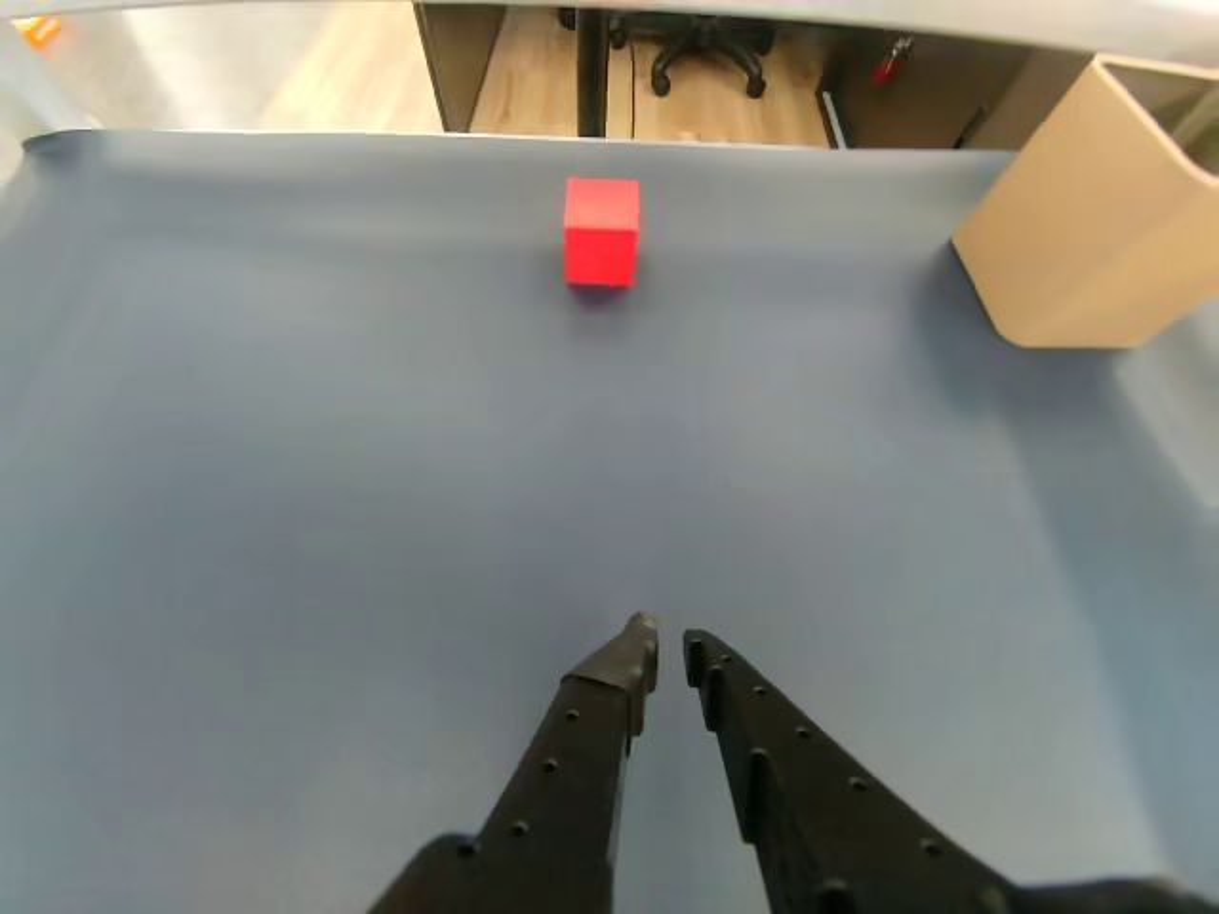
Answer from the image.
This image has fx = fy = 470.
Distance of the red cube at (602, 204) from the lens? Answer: about 21.9 centimetres
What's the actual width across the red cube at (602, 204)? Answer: about 3.3 centimetres
